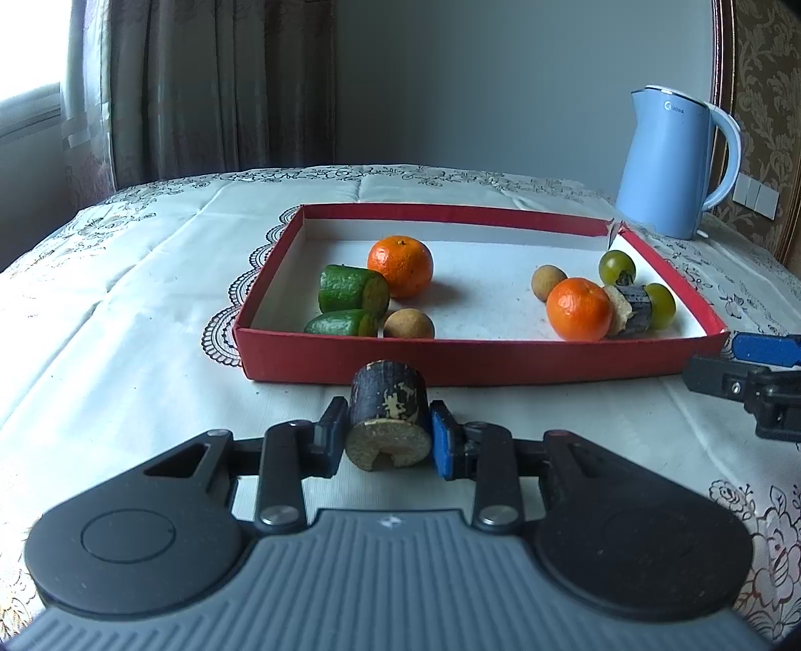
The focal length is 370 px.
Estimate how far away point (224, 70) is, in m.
0.699
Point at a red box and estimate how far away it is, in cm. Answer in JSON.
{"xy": [488, 238], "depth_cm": 33.3}
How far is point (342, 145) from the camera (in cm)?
124.9
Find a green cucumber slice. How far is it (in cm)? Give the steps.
Pixel: (346, 288)
Edges: (320, 288), (389, 293)
Size in pixels = sqrt((389 - 320)^2 + (293 - 288)^2) = 69 px
Actual size: about 4.1 cm
Distance from the camera = focal length * actual size / size in pixels = 370 * 4.1 / 69 = 22.0 cm
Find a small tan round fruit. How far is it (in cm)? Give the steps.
Pixel: (404, 324)
Edges: (384, 323), (432, 323)
Size in pixels = 432 - 384 = 48 px
Actual size: about 2.5 cm
Distance from the camera = focal length * actual size / size in pixels = 370 * 2.5 / 48 = 19.3 cm
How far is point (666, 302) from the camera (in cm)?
21.8
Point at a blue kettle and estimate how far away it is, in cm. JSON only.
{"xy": [663, 191], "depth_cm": 42.6}
